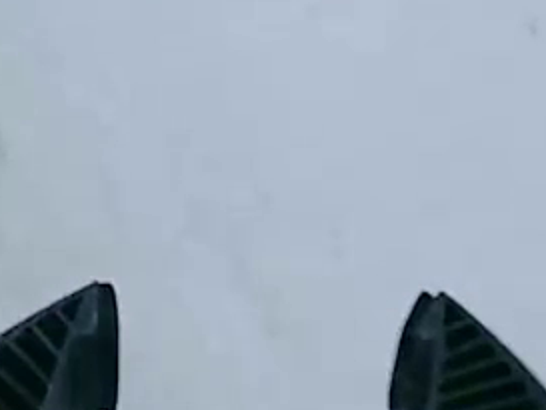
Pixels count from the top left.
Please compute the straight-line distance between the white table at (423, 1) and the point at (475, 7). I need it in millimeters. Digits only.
18
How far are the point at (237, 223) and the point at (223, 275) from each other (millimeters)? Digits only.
17
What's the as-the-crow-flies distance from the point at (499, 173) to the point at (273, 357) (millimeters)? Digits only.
96
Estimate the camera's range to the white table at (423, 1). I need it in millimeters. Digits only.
321
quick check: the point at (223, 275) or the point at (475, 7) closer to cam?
point at (223, 275)
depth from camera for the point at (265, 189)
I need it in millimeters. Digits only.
267
